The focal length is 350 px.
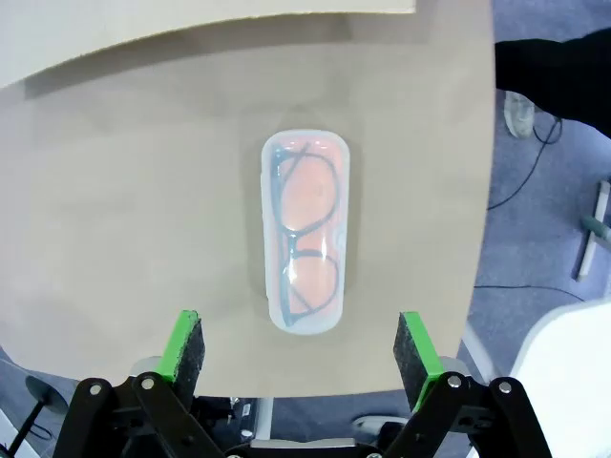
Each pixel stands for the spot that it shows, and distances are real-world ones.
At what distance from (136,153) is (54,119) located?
0.297ft

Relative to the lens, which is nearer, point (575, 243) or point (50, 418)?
point (575, 243)

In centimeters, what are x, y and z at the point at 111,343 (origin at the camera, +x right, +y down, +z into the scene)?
(-21.5, 11.9, 32.7)

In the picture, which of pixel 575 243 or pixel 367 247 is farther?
pixel 575 243

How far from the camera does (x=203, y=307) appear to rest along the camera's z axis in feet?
0.992

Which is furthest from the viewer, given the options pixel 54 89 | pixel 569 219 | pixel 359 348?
pixel 569 219

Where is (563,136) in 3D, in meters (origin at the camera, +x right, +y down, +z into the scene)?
(0.989, -0.379, 1.027)

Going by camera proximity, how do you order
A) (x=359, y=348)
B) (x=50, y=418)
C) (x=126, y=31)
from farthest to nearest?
(x=50, y=418) → (x=359, y=348) → (x=126, y=31)

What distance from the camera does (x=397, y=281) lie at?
0.292 m

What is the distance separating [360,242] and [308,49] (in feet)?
0.506

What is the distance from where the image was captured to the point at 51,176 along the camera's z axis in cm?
25.1

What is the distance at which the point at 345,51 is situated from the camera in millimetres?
219

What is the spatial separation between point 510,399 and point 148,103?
27.6 centimetres

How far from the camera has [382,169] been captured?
0.253m

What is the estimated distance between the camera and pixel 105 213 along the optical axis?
266mm

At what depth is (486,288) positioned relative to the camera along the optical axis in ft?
4.218

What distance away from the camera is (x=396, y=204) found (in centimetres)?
26.5

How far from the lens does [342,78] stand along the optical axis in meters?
0.227

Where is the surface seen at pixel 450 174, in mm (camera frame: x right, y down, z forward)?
(114, -49, 255)

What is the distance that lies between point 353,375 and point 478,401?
0.888 feet

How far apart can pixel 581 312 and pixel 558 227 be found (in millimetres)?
1111

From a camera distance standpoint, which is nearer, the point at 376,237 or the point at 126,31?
the point at 126,31

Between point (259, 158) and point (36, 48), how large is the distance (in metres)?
0.190
